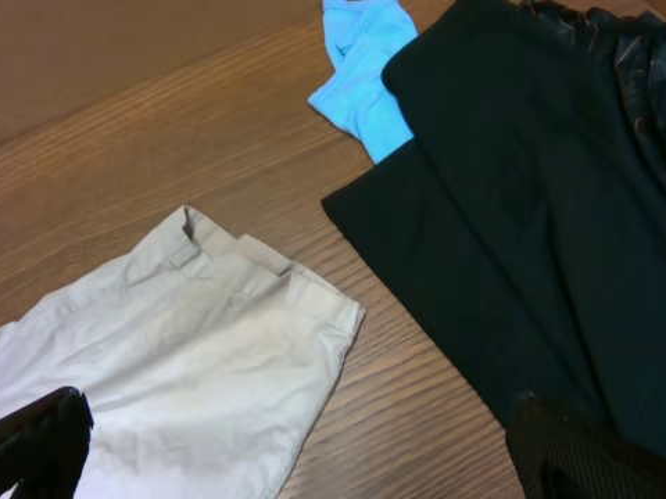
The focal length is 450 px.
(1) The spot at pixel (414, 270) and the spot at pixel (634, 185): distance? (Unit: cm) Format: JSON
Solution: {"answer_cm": 19.0}
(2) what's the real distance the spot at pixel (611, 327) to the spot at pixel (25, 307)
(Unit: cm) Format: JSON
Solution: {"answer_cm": 47.5}
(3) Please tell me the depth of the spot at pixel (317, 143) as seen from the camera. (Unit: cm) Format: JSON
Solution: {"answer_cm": 43.8}
